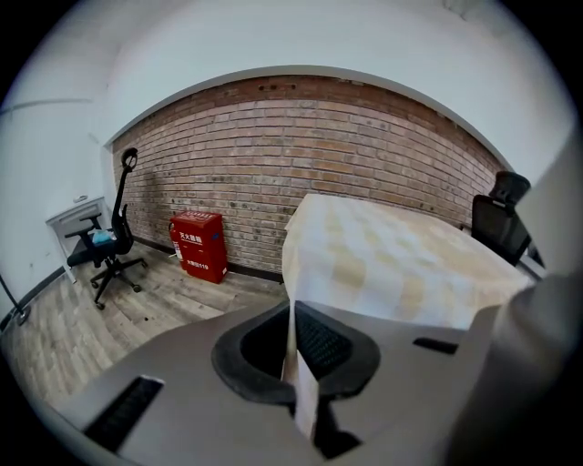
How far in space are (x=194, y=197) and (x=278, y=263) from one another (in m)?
0.87

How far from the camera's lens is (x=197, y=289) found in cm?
93.3

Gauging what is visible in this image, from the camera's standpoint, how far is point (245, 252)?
3.577 feet

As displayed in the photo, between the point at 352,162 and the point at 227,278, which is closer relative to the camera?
the point at 352,162

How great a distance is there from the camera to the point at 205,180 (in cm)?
89.3

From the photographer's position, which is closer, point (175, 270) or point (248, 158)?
point (248, 158)

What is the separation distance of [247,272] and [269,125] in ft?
3.67

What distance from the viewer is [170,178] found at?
3.019 feet

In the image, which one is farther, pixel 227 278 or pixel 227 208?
pixel 227 278

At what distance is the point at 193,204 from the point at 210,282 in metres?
0.67

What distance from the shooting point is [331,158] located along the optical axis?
2.401ft

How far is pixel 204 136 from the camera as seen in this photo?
76.2 cm

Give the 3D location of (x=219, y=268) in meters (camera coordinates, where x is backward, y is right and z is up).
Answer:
(-1.022, -0.583, -0.279)

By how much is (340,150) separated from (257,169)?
51.7 centimetres

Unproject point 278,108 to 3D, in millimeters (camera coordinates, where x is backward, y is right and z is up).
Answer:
(-650, -78, 741)

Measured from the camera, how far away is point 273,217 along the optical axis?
0.94m

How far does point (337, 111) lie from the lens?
613 mm

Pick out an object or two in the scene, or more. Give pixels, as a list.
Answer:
- tablecloth (300,400)
